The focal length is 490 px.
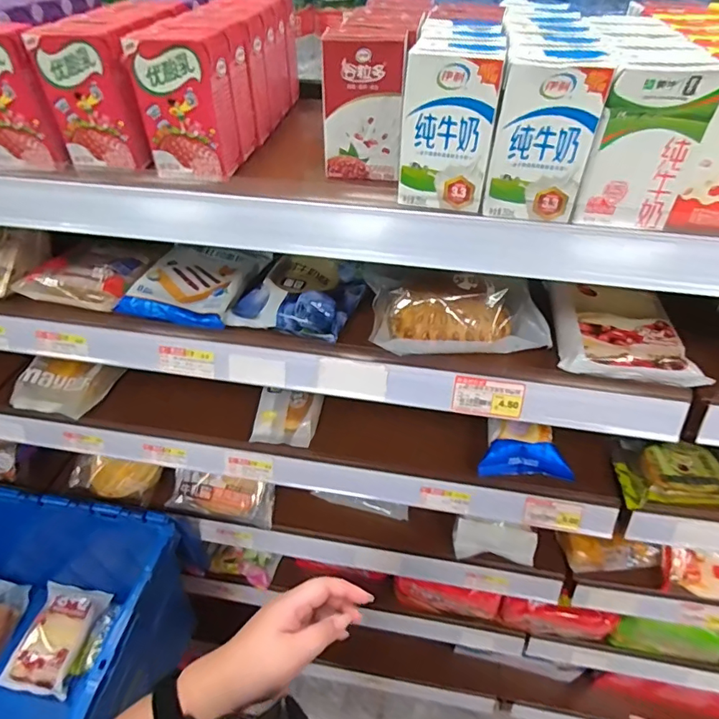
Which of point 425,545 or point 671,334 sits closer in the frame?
point 671,334

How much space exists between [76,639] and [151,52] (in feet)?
3.33

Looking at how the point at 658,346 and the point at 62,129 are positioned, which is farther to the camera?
the point at 658,346

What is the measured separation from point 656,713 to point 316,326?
1224 mm

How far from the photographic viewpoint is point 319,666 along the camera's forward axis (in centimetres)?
110.5

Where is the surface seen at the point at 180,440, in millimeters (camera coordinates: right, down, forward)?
(-254, 115, 704)

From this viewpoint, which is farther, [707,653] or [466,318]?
[707,653]

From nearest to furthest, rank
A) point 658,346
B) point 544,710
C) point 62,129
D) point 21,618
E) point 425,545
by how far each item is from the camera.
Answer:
point 62,129
point 658,346
point 425,545
point 21,618
point 544,710

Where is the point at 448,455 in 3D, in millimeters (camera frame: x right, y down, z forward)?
(123, 131, 680)

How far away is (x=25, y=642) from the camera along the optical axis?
0.92m

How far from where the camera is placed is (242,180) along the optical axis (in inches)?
17.65

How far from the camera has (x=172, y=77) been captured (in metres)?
0.38

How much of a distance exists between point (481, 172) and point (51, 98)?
0.35 meters

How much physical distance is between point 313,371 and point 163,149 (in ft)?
0.81

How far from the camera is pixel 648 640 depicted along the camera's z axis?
88.3 cm

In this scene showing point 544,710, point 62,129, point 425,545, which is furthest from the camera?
point 544,710

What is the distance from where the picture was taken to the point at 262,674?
16.39 inches

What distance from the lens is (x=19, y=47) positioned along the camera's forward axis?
37.5cm

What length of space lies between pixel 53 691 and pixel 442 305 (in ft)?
3.21

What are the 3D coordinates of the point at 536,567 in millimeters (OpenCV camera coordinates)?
(271, 318, 758)

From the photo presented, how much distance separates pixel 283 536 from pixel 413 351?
47.5cm

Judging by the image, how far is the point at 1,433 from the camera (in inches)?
29.37

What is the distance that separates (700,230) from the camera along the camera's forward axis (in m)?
0.38
